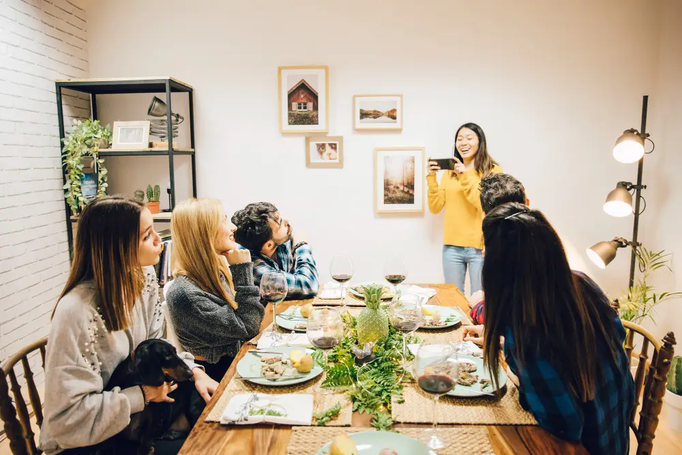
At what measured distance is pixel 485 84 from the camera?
345 cm

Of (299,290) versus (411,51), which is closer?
(299,290)

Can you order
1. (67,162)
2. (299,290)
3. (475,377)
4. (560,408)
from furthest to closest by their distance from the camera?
(67,162) > (299,290) > (475,377) > (560,408)

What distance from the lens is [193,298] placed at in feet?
5.60

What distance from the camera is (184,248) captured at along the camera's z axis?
180 centimetres

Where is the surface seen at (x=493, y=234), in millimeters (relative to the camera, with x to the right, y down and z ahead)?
(359, 16, 1163)

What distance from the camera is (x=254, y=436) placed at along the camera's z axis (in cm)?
111

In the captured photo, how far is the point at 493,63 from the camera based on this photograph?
343cm

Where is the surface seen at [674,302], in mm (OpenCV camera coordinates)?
(2114, 476, 3135)

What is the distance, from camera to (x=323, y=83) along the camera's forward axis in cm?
350

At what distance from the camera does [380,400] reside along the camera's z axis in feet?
4.05

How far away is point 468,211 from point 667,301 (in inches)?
55.2

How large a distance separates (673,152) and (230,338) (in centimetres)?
303

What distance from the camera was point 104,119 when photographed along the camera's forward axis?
3.65 m

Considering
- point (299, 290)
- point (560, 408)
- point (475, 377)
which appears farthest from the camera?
point (299, 290)

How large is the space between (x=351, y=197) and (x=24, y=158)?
6.81 feet

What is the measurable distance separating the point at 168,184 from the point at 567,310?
3.15m

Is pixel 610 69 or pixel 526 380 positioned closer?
pixel 526 380

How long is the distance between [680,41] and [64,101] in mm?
4003

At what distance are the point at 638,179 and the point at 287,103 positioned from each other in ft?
7.88

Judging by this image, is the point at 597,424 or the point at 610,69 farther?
the point at 610,69

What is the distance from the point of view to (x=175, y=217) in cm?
181

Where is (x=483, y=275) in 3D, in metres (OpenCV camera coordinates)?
(0.34, 0.11, 1.18)
